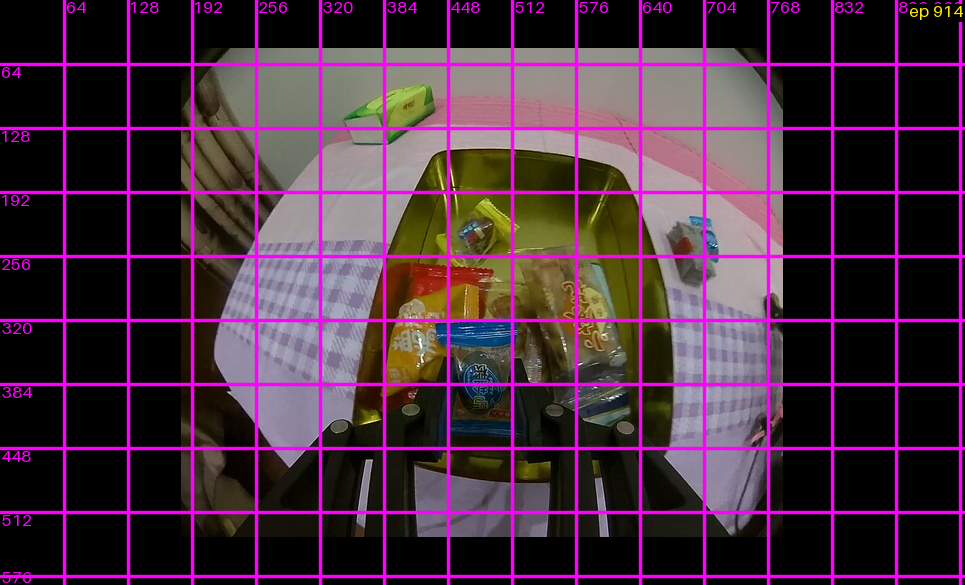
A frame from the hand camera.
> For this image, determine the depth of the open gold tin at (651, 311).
13.1 centimetres
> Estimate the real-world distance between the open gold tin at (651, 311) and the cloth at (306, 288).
29.3 centimetres
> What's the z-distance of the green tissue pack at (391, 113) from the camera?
26.2 centimetres
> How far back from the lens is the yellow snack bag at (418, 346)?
11.6 centimetres
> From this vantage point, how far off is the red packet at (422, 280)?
16.9 centimetres
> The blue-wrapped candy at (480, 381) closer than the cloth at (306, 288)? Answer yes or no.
yes
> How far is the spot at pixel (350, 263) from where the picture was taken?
19.4 centimetres
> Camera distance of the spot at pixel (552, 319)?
11.9 centimetres
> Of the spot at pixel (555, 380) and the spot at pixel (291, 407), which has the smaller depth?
the spot at pixel (555, 380)
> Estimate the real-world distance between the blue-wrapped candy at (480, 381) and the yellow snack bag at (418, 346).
3.6 centimetres
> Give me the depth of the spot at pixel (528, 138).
27.2 centimetres
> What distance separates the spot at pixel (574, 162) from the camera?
17.9 centimetres
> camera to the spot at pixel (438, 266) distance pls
17.3 centimetres
